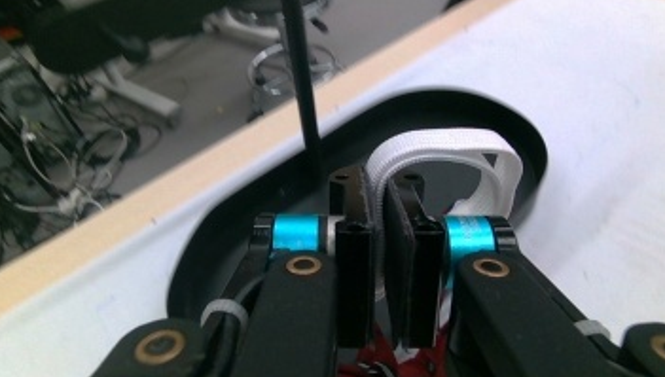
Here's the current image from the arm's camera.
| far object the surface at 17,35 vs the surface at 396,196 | the surface at 17,35 |
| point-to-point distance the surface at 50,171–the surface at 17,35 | 51 inches |
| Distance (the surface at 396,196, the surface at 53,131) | 65 inches |
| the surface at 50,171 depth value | 56 inches |
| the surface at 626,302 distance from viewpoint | 10 inches |
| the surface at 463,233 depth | 3 inches |
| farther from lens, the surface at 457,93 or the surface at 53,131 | the surface at 53,131 |
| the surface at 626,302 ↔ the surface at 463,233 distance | 9 inches |
